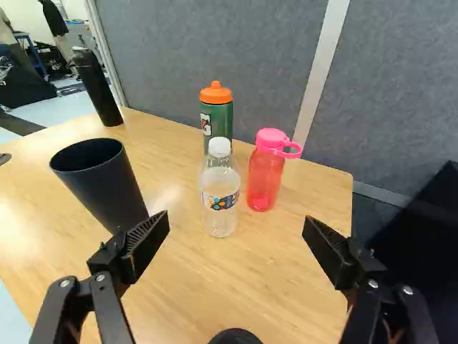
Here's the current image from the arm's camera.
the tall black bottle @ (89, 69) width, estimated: 6.9 centimeters.
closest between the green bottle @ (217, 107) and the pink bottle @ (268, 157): The pink bottle.
